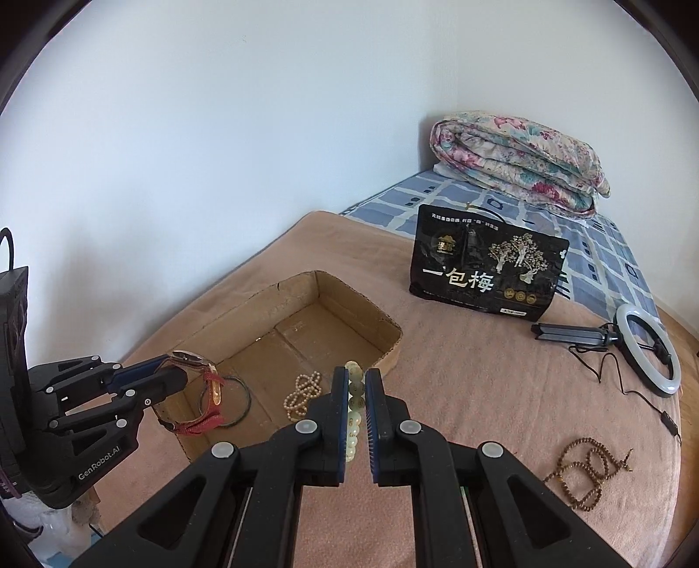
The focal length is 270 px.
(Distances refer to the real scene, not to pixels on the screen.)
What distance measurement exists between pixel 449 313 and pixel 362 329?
145 millimetres

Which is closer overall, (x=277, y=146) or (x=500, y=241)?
(x=500, y=241)

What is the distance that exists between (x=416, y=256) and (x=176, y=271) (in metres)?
0.393

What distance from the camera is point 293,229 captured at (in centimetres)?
56.3

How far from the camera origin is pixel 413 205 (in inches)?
29.04

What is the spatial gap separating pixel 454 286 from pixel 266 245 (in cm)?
38.2

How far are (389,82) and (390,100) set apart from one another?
0.200 feet

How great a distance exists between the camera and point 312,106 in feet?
1.503

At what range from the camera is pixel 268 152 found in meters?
0.436

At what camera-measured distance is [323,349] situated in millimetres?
340

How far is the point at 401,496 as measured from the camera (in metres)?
0.212

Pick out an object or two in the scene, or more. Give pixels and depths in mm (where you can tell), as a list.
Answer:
- red strap [209,393]
- brown bead string [584,471]
- black snack bag [485,267]: 360 mm
- open cardboard box [385,322]: 307 mm
- folded tripod [575,334]: 322 mm
- pale green bead bracelet [355,405]

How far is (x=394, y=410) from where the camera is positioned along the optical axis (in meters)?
0.089

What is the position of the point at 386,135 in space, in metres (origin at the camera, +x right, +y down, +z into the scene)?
(0.110, -0.527, 0.721)

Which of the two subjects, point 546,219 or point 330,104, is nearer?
point 330,104

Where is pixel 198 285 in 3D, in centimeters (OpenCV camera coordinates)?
(-28.0, -3.2, 43.6)

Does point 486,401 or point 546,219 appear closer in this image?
point 486,401

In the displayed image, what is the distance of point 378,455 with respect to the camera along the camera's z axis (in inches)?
2.76
